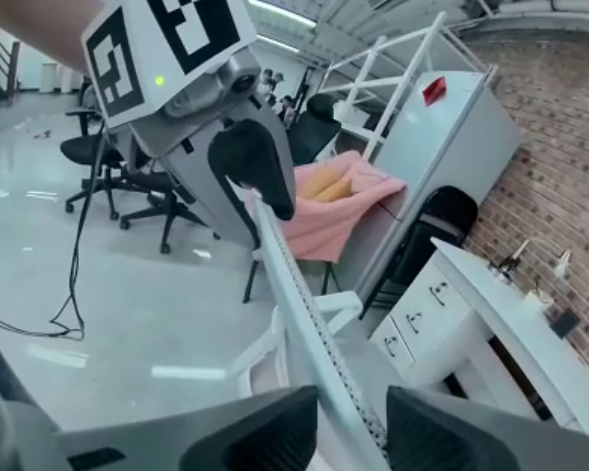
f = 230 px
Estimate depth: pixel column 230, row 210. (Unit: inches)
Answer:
I'd estimate 6.7 in.
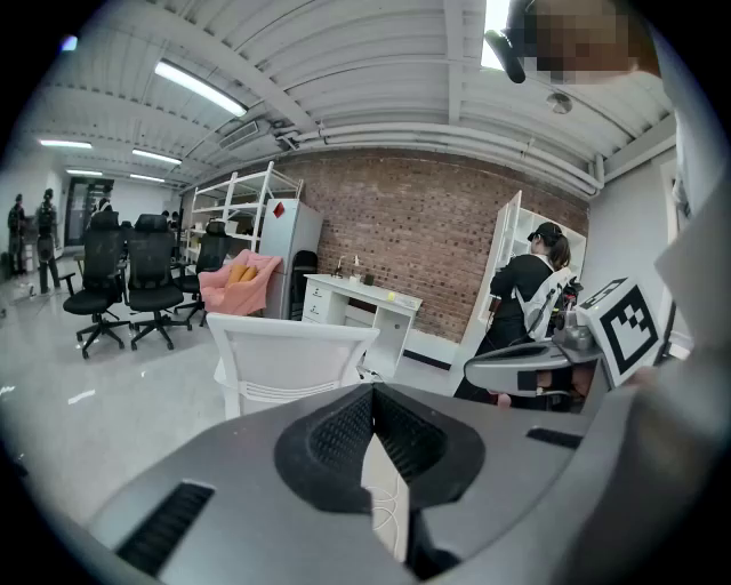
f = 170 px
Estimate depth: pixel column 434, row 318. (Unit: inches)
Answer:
I'd estimate 75.3 in.
